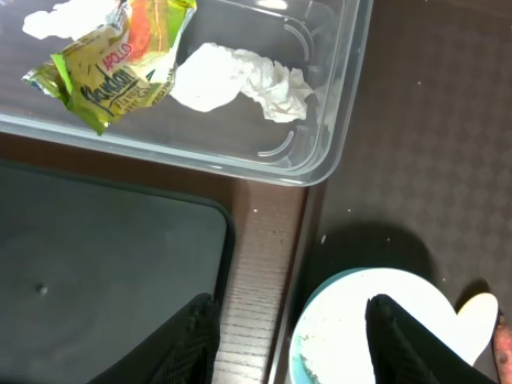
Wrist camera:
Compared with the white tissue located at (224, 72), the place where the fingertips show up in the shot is lower.
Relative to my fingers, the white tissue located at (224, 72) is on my left.
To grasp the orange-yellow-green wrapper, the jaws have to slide left.
